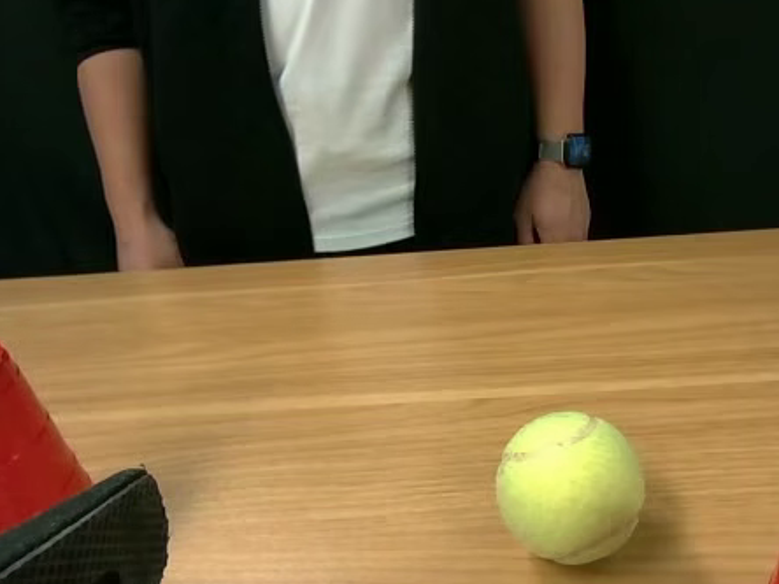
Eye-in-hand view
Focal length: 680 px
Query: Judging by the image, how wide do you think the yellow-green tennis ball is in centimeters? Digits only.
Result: 6.4
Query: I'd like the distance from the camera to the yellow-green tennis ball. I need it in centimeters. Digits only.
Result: 27.5
